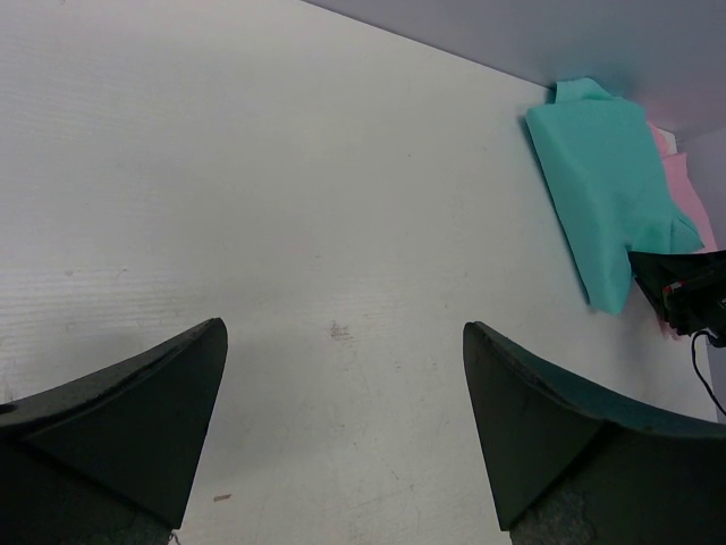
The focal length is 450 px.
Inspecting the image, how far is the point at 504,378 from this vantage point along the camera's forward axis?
0.11 meters

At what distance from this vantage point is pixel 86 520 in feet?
0.25

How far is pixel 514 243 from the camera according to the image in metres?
0.44

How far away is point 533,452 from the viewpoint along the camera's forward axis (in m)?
0.09

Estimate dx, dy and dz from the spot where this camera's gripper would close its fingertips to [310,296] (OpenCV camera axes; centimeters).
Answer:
(-3.1, -0.4, 16.7)

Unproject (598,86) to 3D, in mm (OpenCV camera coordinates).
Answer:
(276, -221, 512)

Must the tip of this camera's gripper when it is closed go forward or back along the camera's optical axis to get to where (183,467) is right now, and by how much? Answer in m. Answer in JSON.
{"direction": "back", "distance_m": 0.036}

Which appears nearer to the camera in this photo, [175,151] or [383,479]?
[175,151]

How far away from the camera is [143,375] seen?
0.10 metres

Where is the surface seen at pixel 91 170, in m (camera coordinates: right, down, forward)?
(-0.154, -0.061, 0.253)

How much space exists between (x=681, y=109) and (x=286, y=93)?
570 millimetres

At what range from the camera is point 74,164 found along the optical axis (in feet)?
0.82

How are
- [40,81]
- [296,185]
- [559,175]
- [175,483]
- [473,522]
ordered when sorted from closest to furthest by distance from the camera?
[175,483] < [40,81] < [296,185] < [473,522] < [559,175]

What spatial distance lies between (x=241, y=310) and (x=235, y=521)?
0.13 m

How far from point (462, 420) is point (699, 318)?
0.905 ft

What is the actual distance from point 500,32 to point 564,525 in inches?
16.94

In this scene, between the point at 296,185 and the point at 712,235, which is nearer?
the point at 296,185

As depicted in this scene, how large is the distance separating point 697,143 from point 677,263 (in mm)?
374

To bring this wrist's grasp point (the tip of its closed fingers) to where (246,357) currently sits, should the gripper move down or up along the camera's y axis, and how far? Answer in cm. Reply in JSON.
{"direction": "down", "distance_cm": 3.4}

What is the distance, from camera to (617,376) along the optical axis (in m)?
0.52

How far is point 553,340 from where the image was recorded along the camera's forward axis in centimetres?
45.9

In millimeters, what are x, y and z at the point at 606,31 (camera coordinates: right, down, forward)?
(229, -229, 411)

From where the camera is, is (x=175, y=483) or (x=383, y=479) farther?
(x=383, y=479)

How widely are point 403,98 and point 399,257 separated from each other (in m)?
0.14

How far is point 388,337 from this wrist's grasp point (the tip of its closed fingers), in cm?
20.3

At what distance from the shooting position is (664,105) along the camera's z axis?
58.0 cm

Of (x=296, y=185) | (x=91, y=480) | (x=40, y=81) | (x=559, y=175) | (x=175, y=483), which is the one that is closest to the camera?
(x=91, y=480)
